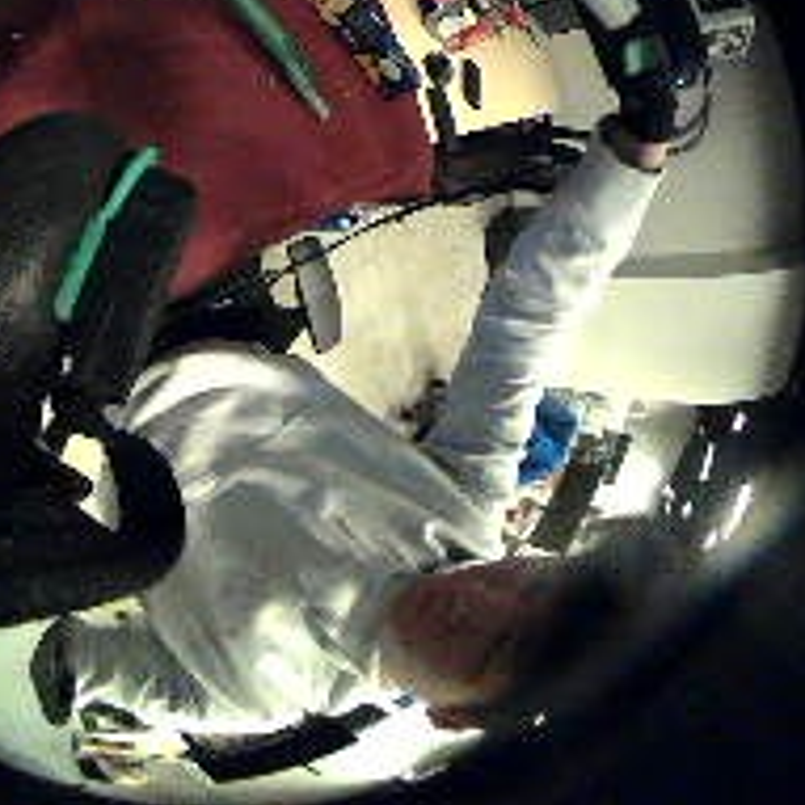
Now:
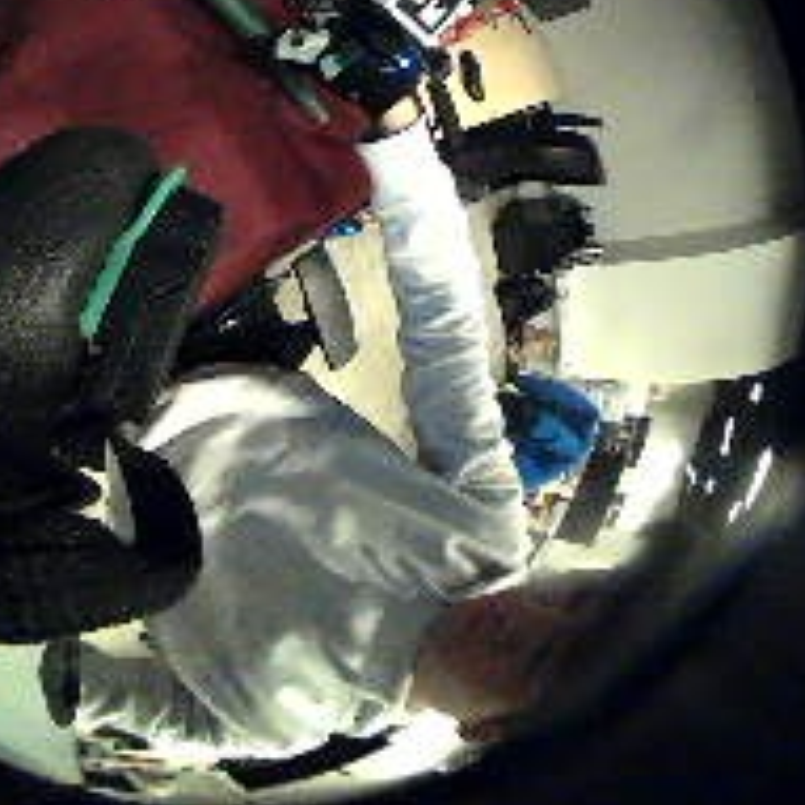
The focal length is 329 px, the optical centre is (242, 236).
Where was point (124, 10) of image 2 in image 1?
[148, 2]
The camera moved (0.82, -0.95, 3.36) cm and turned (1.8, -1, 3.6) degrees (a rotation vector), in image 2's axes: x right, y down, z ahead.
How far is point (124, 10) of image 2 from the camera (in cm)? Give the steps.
In image 1: (148, 2)
Lens distortion: too large to triangulate
Depth ≈ 30.4 cm
